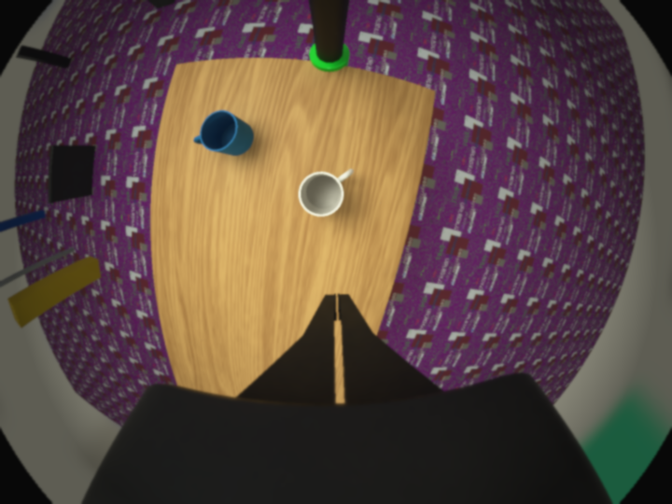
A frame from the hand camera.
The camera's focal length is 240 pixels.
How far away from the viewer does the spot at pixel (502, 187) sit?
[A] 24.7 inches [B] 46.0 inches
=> B
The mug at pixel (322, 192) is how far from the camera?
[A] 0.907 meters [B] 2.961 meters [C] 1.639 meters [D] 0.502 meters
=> D
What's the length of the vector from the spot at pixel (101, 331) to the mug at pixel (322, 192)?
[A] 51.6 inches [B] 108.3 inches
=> B
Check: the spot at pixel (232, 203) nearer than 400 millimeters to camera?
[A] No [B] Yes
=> A
